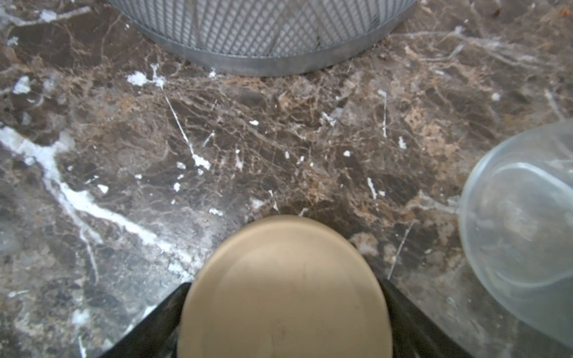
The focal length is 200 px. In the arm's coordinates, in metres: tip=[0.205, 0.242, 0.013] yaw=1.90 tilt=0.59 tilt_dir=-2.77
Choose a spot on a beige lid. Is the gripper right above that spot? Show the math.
Beige lid: pixel (285, 295)
Where the gripper would land: (286, 292)
Offset right in the picture: about -0.001 m
Offset up in the picture: about 0.008 m
Picture right, in the arm's axes = (cos(yaw), sin(yaw)) = (cos(1.90), sin(1.90)) = (-0.323, 0.946)
Picture up, in the arm's axes = (-sin(yaw), cos(yaw)) = (-0.946, -0.323)
Move = offset right * picture right + offset up * picture up = -0.001 * (-0.323, 0.946) + 0.008 * (-0.946, -0.323) = (-0.007, -0.004) m
Target = tip + move = (0.205, 0.242) + (-0.007, -0.004) = (0.198, 0.238) m
Distance to move = sqrt((-0.007)^2 + (-0.004)^2) = 0.008 m
Lined up (within 0.02 m)? 0.008 < 0.02, so yes
